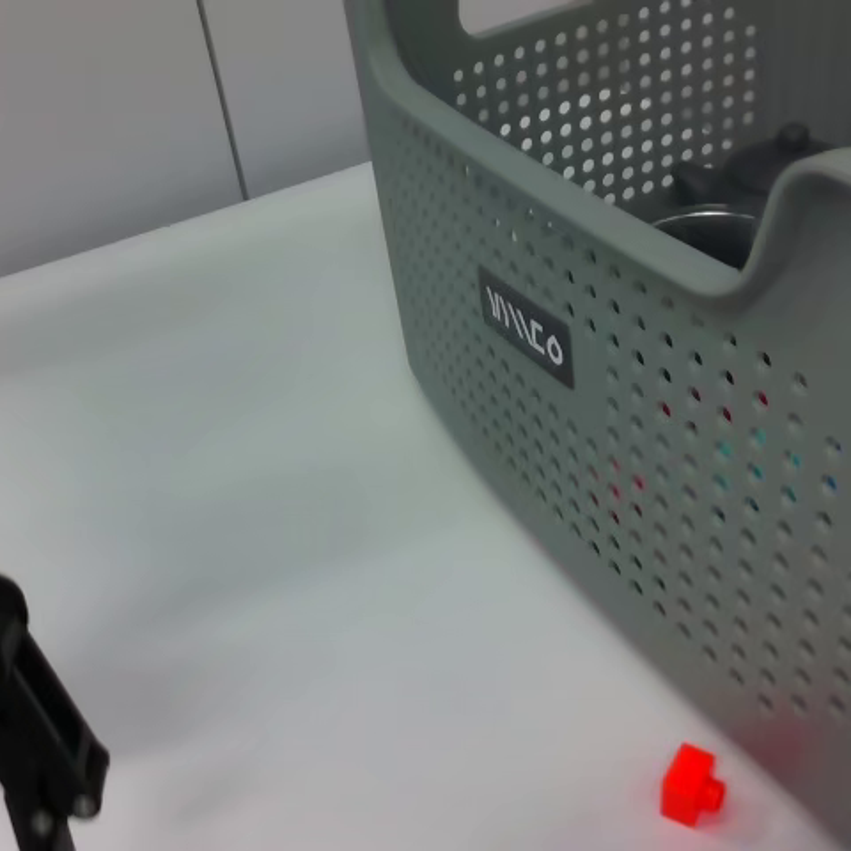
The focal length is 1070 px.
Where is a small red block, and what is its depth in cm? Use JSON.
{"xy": [692, 782], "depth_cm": 29.2}
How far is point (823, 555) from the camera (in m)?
0.236
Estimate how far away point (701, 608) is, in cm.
28.9
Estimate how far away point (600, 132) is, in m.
0.496
